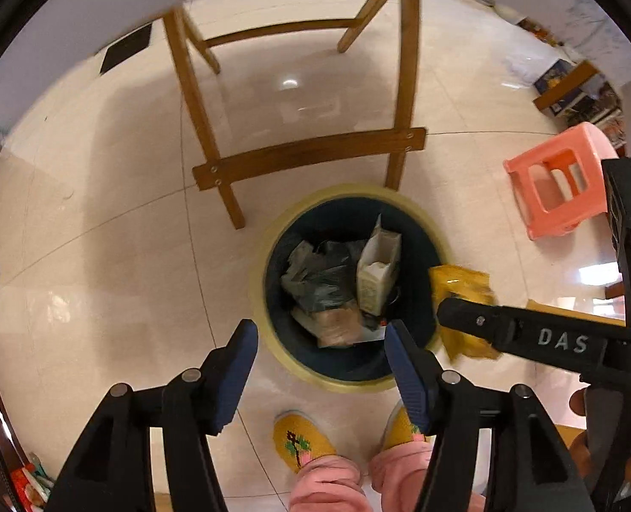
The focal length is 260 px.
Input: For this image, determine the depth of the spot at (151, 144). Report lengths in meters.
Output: 0.552 meters
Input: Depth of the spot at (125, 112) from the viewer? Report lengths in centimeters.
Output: 56.6 centimeters
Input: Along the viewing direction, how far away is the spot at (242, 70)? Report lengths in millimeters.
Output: 601 millimeters
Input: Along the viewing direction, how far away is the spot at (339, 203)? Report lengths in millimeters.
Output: 313 millimeters
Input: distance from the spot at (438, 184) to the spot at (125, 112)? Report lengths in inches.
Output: 36.5 inches
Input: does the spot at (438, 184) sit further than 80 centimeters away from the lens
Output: Nope
